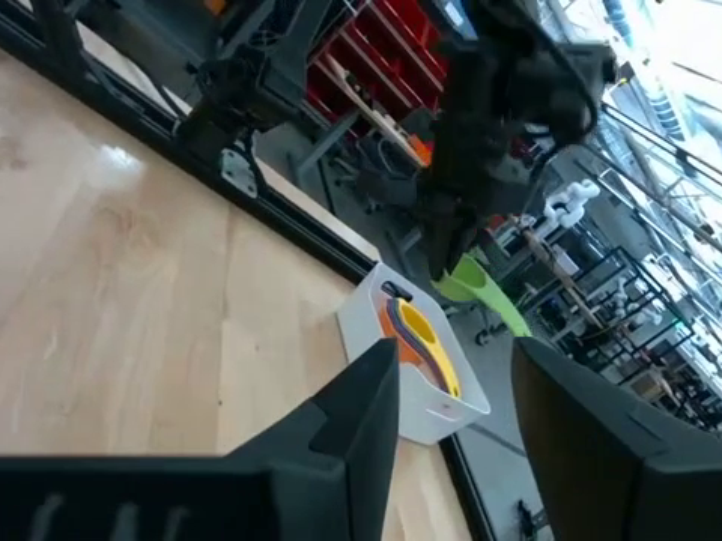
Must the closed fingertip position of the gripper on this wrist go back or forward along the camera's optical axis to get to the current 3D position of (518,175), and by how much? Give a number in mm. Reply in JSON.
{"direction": "forward", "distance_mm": 266}

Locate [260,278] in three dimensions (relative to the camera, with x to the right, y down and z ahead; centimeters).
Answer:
(-10.3, 0.9, 52.1)

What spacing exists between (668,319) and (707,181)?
1.447 metres

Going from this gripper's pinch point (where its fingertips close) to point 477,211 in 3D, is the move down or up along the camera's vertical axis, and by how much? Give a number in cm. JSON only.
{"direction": "up", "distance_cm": 6.8}

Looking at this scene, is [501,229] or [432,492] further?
[501,229]

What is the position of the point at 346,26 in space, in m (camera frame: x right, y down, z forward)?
(-0.091, -1.683, 3.383)

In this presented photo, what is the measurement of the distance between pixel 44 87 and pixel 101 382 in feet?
1.029

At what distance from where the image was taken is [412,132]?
3613 millimetres

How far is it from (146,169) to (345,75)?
300.0cm

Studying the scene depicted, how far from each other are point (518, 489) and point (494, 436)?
0.345 m

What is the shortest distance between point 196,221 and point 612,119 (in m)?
5.431

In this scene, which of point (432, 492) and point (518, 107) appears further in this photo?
point (432, 492)

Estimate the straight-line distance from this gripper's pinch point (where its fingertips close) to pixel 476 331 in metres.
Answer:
4.163

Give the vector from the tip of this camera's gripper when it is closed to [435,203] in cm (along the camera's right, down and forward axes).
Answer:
(4.3, -7.6, 30.2)

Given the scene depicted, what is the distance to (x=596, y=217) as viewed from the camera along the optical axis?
4991 mm

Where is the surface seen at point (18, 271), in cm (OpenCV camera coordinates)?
(-20.8, 0.1, 31.6)

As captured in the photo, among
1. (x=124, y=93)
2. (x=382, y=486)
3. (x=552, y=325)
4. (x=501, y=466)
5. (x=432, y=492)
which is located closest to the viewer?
(x=382, y=486)

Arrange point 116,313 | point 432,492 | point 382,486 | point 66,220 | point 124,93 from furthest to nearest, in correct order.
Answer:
point 124,93 > point 432,492 > point 66,220 > point 116,313 > point 382,486

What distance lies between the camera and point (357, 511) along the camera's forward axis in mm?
64

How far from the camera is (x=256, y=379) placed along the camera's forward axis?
0.408 metres

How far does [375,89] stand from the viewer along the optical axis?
11.792 ft

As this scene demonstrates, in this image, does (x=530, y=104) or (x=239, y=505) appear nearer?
(x=239, y=505)

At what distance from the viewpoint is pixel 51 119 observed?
0.444 m

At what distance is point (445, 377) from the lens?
51.9cm

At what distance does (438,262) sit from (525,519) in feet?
8.554

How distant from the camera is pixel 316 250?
25.71 inches

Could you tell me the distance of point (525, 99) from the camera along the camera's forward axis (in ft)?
1.212
